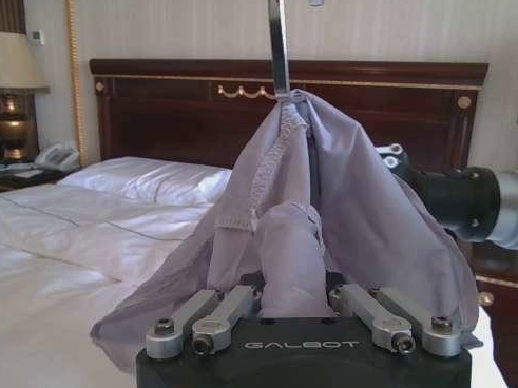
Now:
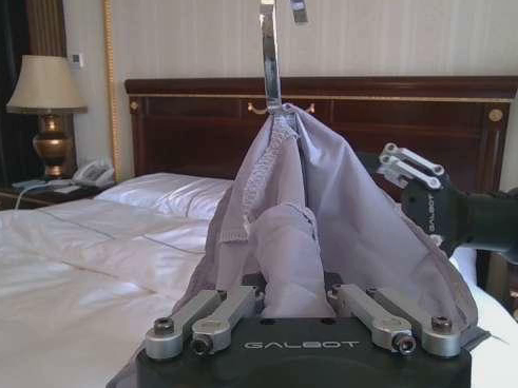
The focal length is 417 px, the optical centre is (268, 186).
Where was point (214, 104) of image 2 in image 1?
[183, 87]
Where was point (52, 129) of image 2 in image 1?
[11, 110]
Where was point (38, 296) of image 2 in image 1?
out of view
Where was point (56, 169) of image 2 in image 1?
[16, 152]
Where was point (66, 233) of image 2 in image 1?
[27, 220]
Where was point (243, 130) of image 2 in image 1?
[214, 113]
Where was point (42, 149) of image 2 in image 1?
[1, 131]
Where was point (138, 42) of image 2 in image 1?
[103, 20]
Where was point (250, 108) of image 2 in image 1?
[220, 90]
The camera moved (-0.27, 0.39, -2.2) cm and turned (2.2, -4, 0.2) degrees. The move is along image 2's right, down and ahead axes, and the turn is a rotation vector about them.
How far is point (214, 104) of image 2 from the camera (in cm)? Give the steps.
In image 1: (183, 87)
Lens distortion: small
Without the rotation = (183, 87) rotated by (-2.2, 4, -0.2) degrees = (213, 105)
Parallax in x = 213 - 214 = -1 px, too small to triangulate
Depth by eye ~ 214.2 cm
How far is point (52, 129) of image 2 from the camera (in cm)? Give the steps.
In image 1: (11, 110)
Lens distortion: small
Without the rotation = (11, 110) rotated by (-2.2, 4, -0.2) degrees = (51, 130)
Parallax in x = 51 - 52 = -1 px, too small to triangulate
Depth by eye ~ 249.6 cm
